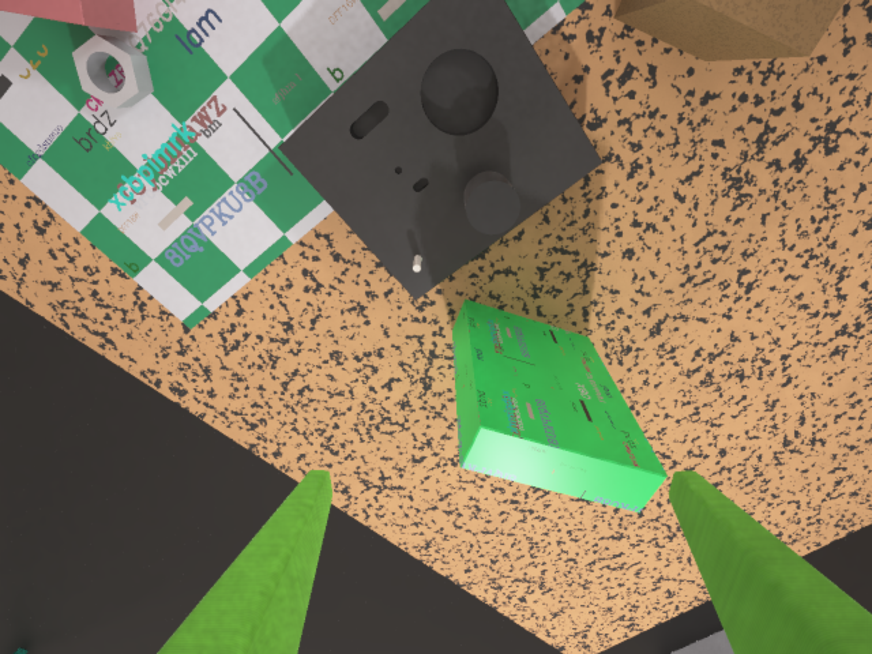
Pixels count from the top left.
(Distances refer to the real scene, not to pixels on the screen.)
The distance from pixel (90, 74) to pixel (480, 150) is 227mm.
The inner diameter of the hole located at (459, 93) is 41mm.
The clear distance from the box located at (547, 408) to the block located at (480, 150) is 35mm.
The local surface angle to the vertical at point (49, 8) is 90°.
